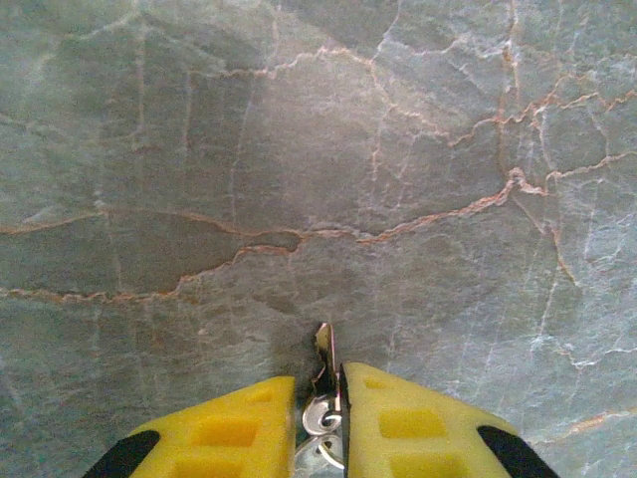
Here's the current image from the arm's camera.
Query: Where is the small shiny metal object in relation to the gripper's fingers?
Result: It is between the two fingers, with its tip sticking out past them.
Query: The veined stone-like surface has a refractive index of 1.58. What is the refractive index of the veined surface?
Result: 1.58
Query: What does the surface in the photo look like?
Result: It is a grey-green stone-like surface with rusty and whitish veins running across it.
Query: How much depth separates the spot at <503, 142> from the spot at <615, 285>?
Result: 3.0 cm
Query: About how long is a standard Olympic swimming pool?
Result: 50 metres
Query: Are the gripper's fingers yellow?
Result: Yes, they are.
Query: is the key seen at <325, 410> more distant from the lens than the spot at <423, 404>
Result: yep
